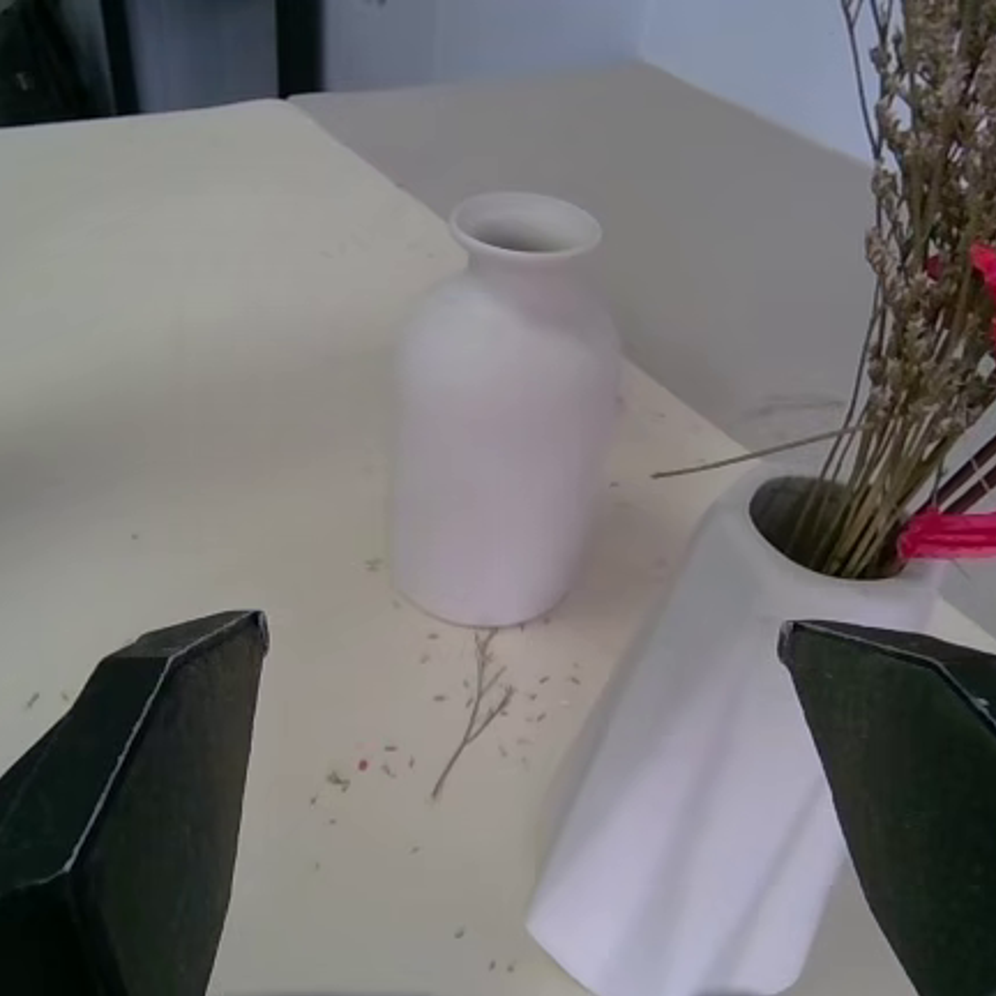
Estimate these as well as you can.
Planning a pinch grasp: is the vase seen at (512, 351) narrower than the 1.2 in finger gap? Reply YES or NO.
NO

